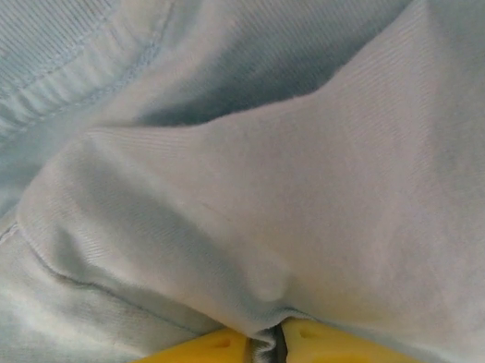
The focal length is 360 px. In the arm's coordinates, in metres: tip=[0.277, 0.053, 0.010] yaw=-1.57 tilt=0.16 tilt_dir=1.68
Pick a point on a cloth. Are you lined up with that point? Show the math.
Cloth: pixel (380, 204)
Spot straight below the gripper: (264, 333)
Error right in the picture ≈ 0.024 m
Error up in the picture ≈ 0.039 m
Picture right, in the arm's axes = (cos(yaw), sin(yaw)) = (cos(-1.57), sin(-1.57)) = (0.001, -1.000)
Picture up, in the arm's axes = (-sin(yaw), cos(yaw)) = (1.000, 0.001)
Move = error right * picture right + error up * picture up = 0.024 * (0.001, -1.000) + 0.039 * (1.000, 0.001) = (0.039, -0.024) m
Goal = tip + move = (0.277, 0.053) + (0.039, -0.024) = (0.316, 0.029) m
Distance to move = sqrt(0.039^2 + (-0.024)^2) = 0.046 m
Lined up (within 0.02 m)? 0.046 >= 0.02, so no
